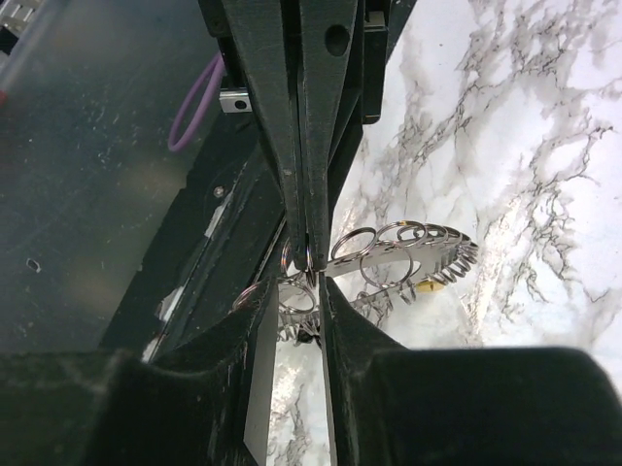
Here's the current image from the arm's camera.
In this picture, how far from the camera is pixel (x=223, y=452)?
about 69 millimetres
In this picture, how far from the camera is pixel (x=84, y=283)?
about 422 millimetres
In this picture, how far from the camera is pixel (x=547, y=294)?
about 315 millimetres
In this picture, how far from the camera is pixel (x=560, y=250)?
about 322 millimetres
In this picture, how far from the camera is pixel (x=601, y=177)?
about 330 millimetres
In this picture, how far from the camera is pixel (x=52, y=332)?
about 414 millimetres
